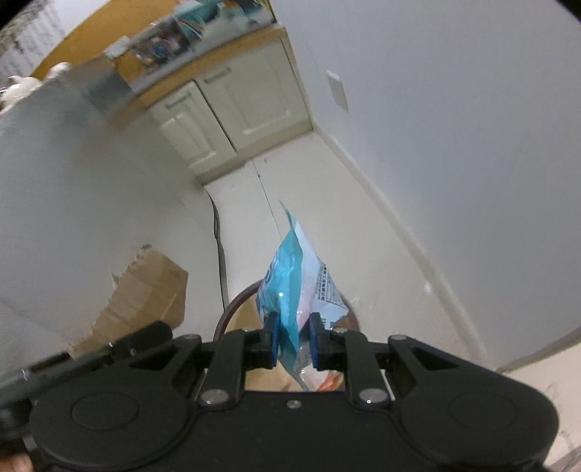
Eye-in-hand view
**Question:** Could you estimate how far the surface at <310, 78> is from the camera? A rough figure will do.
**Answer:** 0.79 m.

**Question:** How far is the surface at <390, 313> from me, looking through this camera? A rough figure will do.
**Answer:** 0.62 m.

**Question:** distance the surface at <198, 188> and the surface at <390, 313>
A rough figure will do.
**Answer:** 0.77 m.

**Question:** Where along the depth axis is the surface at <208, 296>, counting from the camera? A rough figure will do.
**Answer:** 0.68 m.

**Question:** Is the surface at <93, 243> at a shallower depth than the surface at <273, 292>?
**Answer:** No.

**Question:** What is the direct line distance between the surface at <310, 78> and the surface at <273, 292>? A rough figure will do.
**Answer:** 0.91 m.

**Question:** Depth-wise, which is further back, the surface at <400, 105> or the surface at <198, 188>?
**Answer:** The surface at <198, 188>.

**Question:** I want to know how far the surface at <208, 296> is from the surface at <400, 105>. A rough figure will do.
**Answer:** 0.63 m.

